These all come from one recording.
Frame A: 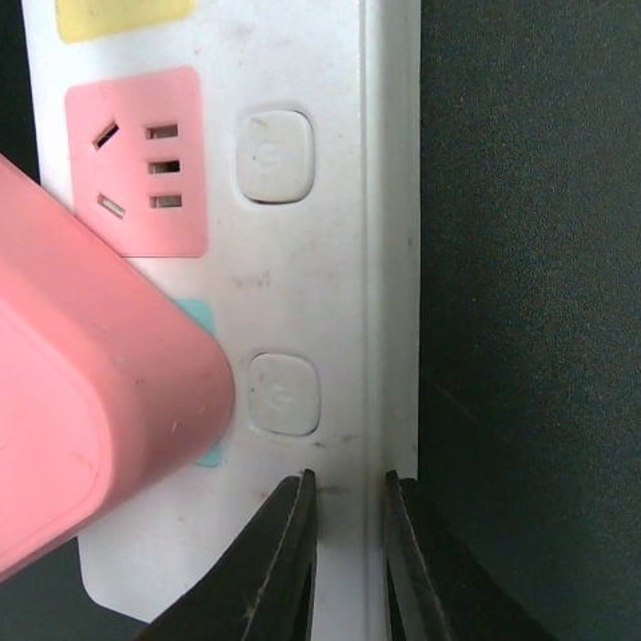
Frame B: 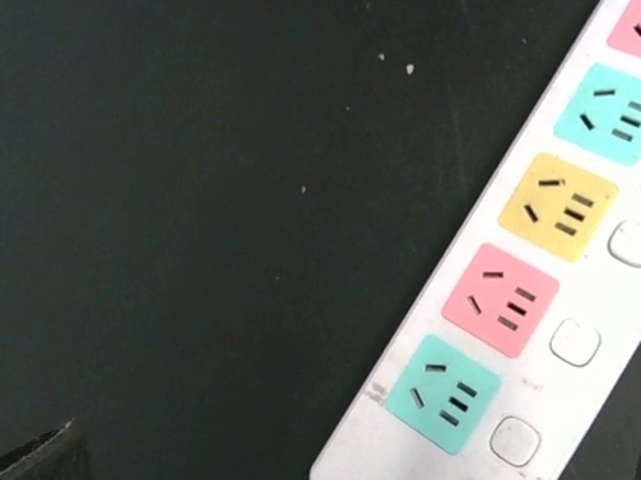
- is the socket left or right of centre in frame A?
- left
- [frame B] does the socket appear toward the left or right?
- right
